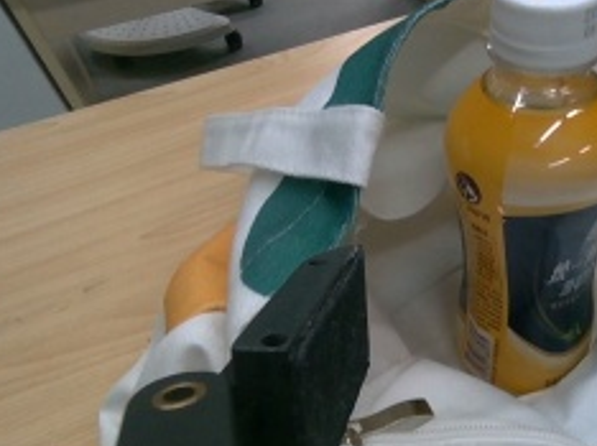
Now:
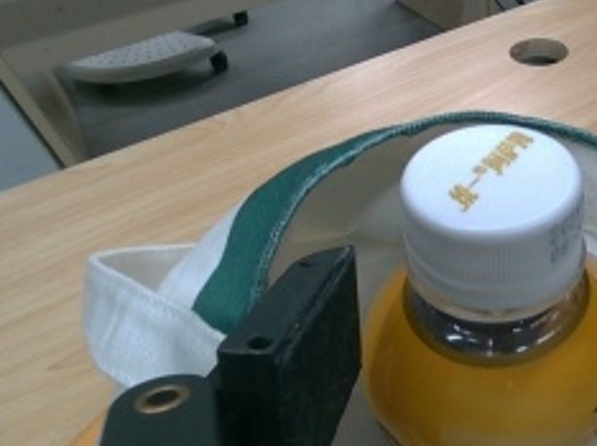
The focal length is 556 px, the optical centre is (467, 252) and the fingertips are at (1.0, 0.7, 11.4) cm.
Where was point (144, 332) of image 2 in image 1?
[284, 132]
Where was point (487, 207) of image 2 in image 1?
out of view
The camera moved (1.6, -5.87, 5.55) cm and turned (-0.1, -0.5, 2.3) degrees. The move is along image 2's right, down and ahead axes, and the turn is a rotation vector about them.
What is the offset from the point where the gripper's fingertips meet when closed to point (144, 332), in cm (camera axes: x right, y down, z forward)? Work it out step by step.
Match in image 1: (284, 132)
Lens distortion: small
Corrected for the turn = (284, 132) rotated by (0.1, 0.5, -2.3) degrees = (285, 139)
Parallax in y = 139 - 332 = -193 px
Pixels from centre = 139 - 252 = -113 px
Depth = (focal length * move down - pixels from centre * move ahead) / parallax = (556 * (-5.87) - (-113) * 5.55) / (-193) = (-3263.72 - (-627.15)) / (-193) = -2636.57 / (-193) = 13.7 cm
Right of the camera = (x - centre x) * depth / focal length = (144 - 467) * 13.7 / 556 = -8.0 cm
Down from the camera = (y - centre y) * depth / focal length = (332 - 252) * 13.7 / 556 = 2.0 cm
Offset = (right, down, depth) - fingertips = (-8.0, 2.0, 13.7) - (1.0, 0.7, 11.4) = (-9.0, 1.3, 2.3) cm
Is that point where the fingertips would close? no
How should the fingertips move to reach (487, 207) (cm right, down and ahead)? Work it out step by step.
Match in image 1: out of view, so can't triangulate
Depth by eye ~ 8.3 cm
Right of the camera = (x - centre x) * depth / focal length = (487 - 467) * 8.3 / 556 = 0.3 cm
Down from the camera = (y - centre y) * depth / focal length = (207 - 252) * 8.3 / 556 = -0.7 cm
Offset = (right, down, depth) - fingertips = (0.3, -0.7, 8.3) - (1.0, 0.7, 11.4) = (-0.7, -1.4, -3.1) cm
Is that point where the fingertips would close? no
